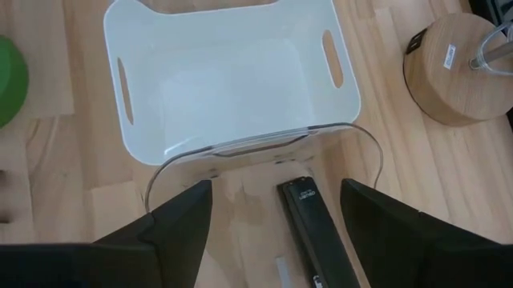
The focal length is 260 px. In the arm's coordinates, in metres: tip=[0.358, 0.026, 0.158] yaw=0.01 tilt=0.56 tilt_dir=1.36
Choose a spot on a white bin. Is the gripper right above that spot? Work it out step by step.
White bin: at (228, 76)
Where the gripper would land: (242, 193)
Gap right in the image ≈ -0.017 m
Gap up in the image ≈ 0.126 m
Image right, in the arm's axes = (cos(yaw), sin(yaw)) = (cos(0.01), sin(0.01)) = (1.000, 0.010)
Image up, in the arm's axes = (-sin(yaw), cos(yaw)) = (-0.010, 1.000)
Move = gap right × image right + gap up × image up = -0.017 × (1.000, 0.010) + 0.126 × (-0.010, 1.000) = (-0.018, 0.126) m
Target = tip + move = (0.358, 0.026) + (-0.018, 0.126) = (0.340, 0.152) m
Length of the move = √((-0.018)² + 0.126²) = 0.127 m
Lined up (within 0.02 m)? 0.127 ≥ 0.02, so no
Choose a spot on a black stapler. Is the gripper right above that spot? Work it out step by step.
Black stapler: at (309, 232)
Where the gripper would land: (242, 193)
Gap right in the image ≈ 0.058 m
Gap up in the image ≈ -0.036 m
Image right, in the arm's axes = (cos(yaw), sin(yaw)) = (cos(0.01), sin(0.01)) = (1.000, 0.010)
Image up, in the arm's axes = (-sin(yaw), cos(yaw)) = (-0.010, 1.000)
Move = gap right × image right + gap up × image up = 0.058 × (1.000, 0.010) + (-0.036) × (-0.010, 1.000) = (0.058, -0.035) m
Target = tip + move = (0.358, 0.026) + (0.058, -0.035) = (0.416, -0.009) m
Length of the move = √(0.058² + (-0.035)²) = 0.068 m
Lined up (within 0.02 m)? 0.068 ≥ 0.02, so no
